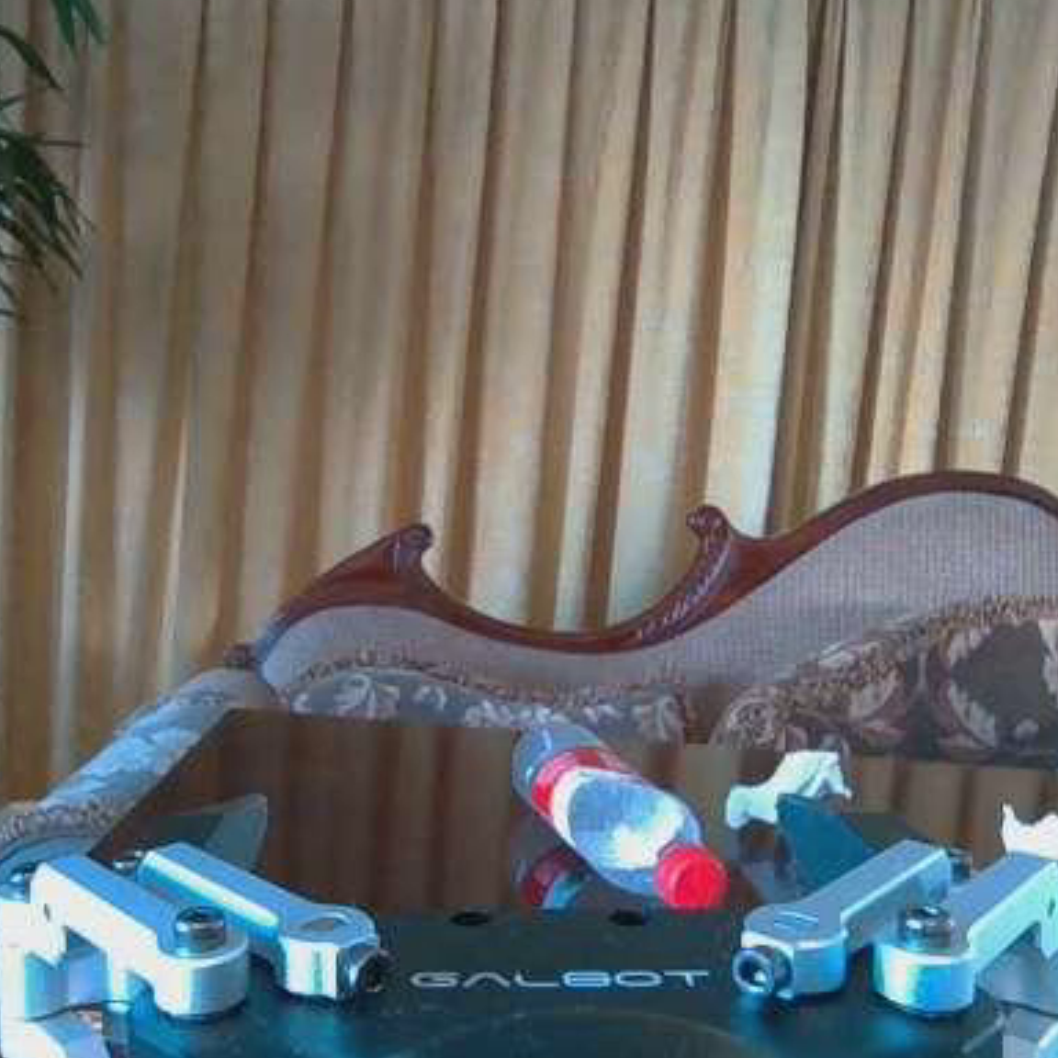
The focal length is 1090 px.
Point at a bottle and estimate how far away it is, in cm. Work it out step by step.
Location: (635, 833)
Edge pixels: (590, 860), (648, 783)
Size in pixels = sqrt((648 - 590)**2 + (860 - 783)**2) = 96 px
True size ~ 5.4 cm
Depth = focal length * true size / size in pixels = 1090 * 5.4 / 96 = 61.3 cm
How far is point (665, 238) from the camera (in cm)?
255.2
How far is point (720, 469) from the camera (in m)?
2.592
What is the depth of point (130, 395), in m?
2.588
